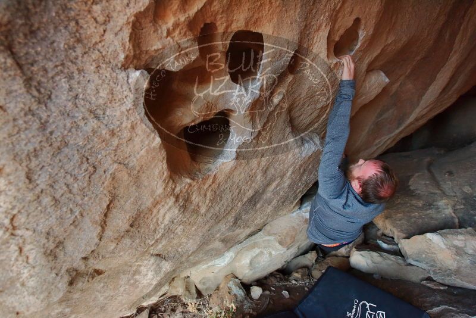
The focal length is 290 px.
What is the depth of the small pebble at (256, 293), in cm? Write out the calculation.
Opposite edges: (255, 285), (255, 300)
Real size: about 11.1 cm
Size in the image = 300 - 285 = 15 px
Distance = focal length * real size / size in the image = 290 * 11.1 / 15 = 214.6 cm
